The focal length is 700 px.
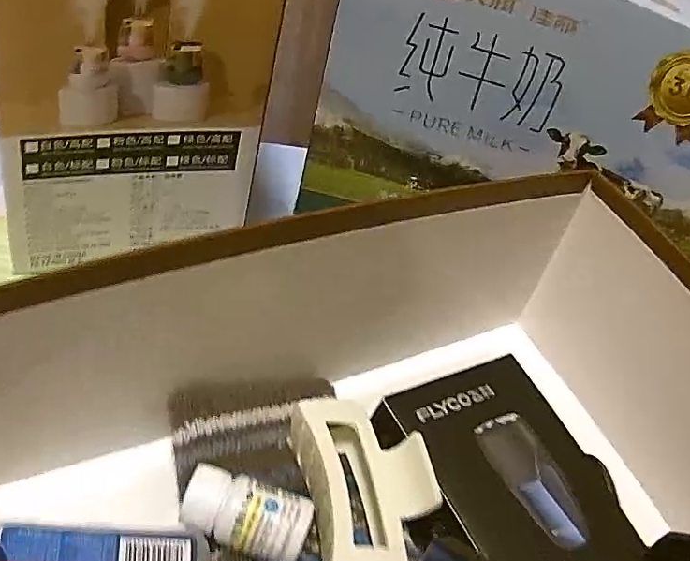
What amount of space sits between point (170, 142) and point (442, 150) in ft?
0.53

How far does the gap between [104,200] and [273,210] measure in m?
0.12

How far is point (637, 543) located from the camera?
27.3 centimetres

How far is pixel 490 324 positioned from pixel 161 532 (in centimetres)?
23.3

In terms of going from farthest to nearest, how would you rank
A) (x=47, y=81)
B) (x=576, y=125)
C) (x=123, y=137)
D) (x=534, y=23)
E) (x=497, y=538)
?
(x=576, y=125)
(x=534, y=23)
(x=123, y=137)
(x=47, y=81)
(x=497, y=538)

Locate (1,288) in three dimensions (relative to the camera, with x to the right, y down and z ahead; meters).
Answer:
(-0.107, 0.001, 0.200)

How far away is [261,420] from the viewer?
29.2cm

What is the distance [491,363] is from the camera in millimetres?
327

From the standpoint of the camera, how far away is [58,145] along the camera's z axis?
0.31 m

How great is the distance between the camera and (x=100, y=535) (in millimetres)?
230

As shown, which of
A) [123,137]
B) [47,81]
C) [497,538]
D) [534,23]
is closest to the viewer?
[497,538]

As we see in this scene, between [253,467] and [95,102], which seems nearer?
[253,467]

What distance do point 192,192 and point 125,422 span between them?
0.437ft

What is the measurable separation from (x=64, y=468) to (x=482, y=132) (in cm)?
28.7

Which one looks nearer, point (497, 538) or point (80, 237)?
point (497, 538)

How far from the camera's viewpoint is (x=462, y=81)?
1.228 ft

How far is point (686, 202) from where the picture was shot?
40.4 centimetres

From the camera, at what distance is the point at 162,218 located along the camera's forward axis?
36.3cm

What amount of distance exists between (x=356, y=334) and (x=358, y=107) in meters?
0.14

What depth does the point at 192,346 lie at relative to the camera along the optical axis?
26.7 cm

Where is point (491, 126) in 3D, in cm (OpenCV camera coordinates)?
(8.6, -8.9, 39.2)

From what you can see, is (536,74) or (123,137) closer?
(123,137)

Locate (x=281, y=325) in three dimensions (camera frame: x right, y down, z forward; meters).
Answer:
(-0.026, 0.019, 0.289)
